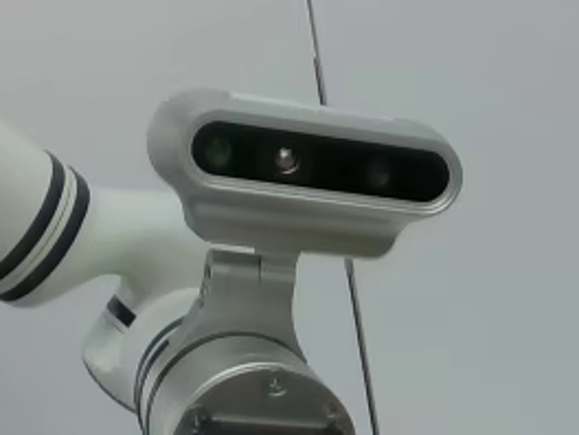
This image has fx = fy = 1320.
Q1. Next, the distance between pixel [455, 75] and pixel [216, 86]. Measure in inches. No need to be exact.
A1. 6in.

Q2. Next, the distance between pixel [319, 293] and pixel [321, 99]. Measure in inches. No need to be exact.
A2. 5in.

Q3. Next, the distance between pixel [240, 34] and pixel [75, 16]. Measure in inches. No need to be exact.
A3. 4in.

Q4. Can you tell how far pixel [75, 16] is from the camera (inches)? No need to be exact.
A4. 31in.

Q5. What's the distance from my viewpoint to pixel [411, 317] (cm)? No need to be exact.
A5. 81cm.

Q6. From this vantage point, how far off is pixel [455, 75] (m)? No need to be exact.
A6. 0.81m.

